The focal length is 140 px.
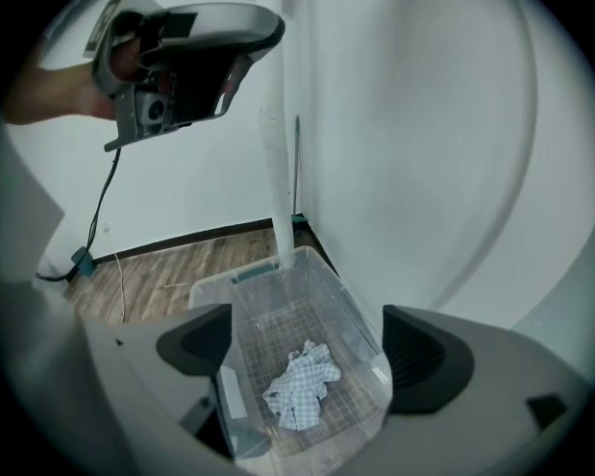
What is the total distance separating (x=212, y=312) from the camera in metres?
0.064

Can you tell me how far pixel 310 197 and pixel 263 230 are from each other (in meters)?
0.490

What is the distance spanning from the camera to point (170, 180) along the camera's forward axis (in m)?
0.749

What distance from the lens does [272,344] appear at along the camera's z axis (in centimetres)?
48.7

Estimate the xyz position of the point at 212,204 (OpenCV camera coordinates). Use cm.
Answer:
(-59.9, -23.6, 93.1)

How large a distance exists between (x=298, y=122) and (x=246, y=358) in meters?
1.209

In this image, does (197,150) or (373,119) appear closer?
(373,119)

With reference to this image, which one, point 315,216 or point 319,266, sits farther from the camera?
point 315,216

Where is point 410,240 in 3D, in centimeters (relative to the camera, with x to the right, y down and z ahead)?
(22.9, 0.7, 24.9)

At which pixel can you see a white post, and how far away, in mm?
[269, 154], 444 mm

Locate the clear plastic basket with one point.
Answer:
[249,280]

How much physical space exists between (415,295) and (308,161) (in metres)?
0.778

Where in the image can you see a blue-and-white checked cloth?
(301, 384)

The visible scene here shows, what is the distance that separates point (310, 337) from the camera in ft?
1.656

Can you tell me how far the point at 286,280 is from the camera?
1.860 ft

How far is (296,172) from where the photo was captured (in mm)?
964

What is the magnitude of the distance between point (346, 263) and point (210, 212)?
3.159ft

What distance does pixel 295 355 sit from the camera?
1.430ft

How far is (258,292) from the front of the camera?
21.06 inches

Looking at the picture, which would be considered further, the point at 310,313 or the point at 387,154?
the point at 310,313
